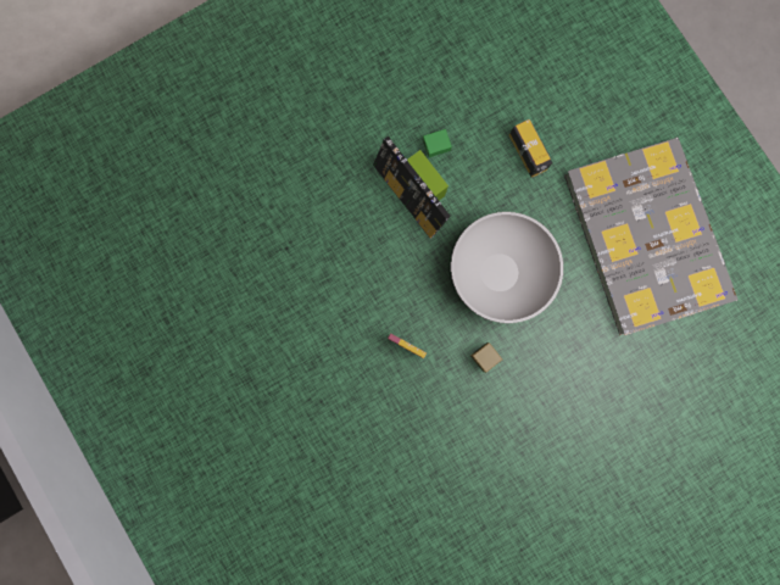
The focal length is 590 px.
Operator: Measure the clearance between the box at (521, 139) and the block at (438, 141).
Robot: Approximately 9.0 cm
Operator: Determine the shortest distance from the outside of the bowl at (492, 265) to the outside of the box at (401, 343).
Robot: Approximately 8.5 cm
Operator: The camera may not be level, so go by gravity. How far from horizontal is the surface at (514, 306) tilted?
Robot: Approximately 44 degrees
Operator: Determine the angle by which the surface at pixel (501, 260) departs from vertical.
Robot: Approximately 88 degrees
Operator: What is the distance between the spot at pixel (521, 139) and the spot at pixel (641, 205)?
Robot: Approximately 19.7 cm
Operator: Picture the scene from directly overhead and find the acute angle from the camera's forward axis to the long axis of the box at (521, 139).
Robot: Approximately 26 degrees
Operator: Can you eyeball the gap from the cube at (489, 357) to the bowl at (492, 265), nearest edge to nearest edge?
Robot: Approximately 3.4 cm
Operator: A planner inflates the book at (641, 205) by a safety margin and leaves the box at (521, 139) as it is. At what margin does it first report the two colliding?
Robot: Approximately 2.6 cm
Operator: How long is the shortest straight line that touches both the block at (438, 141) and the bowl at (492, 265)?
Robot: Approximately 12.4 cm
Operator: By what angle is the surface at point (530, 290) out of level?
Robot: Approximately 41 degrees
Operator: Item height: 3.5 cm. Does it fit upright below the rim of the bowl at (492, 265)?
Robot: Yes
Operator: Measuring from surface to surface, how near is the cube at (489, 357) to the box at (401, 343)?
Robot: Approximately 6.4 cm
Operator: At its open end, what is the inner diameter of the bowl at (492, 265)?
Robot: Approximately 14.4 cm
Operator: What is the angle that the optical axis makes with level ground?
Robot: Approximately 84 degrees
